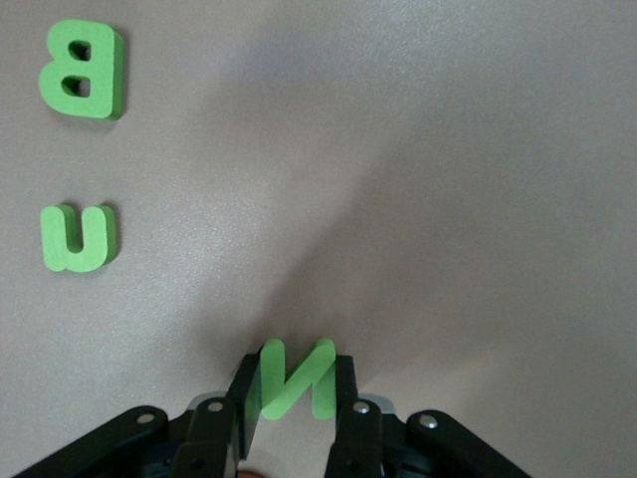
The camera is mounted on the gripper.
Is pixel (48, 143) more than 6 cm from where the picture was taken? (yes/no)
yes
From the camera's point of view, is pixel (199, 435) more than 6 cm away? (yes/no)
yes
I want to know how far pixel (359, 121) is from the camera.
Maybe 14.5 cm.
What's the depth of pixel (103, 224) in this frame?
Maybe 14.0 cm.
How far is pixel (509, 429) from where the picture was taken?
Pixel (509, 429) sits about 16.8 cm away.
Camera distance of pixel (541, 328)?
That's 16.2 cm.
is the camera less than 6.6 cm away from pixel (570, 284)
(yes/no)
no
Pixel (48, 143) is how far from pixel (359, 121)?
roughly 11.5 cm
